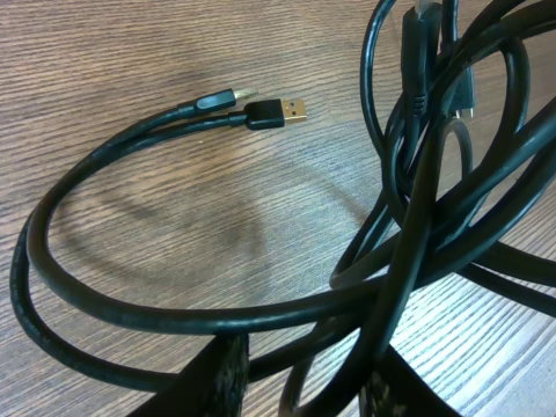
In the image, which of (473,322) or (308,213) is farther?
(473,322)

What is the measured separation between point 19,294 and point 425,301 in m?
0.245

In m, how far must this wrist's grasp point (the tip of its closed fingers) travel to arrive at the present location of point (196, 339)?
0.121

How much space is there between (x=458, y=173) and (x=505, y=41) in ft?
0.711

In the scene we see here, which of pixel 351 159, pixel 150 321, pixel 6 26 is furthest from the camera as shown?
pixel 351 159

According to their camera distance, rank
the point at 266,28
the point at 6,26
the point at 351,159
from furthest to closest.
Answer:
the point at 351,159
the point at 266,28
the point at 6,26

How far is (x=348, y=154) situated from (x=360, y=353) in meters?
0.184

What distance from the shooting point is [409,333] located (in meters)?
0.264

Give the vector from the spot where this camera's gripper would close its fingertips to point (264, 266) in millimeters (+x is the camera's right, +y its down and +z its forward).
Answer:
(-14, 0, 122)

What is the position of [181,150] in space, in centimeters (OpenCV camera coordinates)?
(-5.0, -3.0, 19.9)

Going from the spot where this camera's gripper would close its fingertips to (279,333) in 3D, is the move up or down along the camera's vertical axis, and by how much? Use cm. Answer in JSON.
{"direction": "down", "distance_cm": 3.7}

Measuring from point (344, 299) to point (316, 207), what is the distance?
0.152 m

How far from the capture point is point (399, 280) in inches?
3.02

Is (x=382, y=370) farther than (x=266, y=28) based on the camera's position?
No

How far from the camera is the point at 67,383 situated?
175 millimetres

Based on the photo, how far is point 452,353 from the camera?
284mm

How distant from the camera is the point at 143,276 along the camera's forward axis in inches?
7.46

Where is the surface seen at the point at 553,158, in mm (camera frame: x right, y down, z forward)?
(59, -11, 76)

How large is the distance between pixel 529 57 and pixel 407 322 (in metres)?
0.280

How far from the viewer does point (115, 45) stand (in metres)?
0.186

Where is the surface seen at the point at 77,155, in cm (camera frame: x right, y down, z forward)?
(-9.2, -2.4, 17.9)

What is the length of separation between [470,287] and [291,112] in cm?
20.7

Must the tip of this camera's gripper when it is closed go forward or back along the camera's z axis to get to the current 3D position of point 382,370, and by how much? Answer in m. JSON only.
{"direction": "back", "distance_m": 0.026}

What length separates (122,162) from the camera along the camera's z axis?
7.34 inches

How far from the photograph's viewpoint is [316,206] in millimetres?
233

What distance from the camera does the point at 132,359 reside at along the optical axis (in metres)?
0.187

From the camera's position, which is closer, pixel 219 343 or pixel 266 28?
pixel 219 343
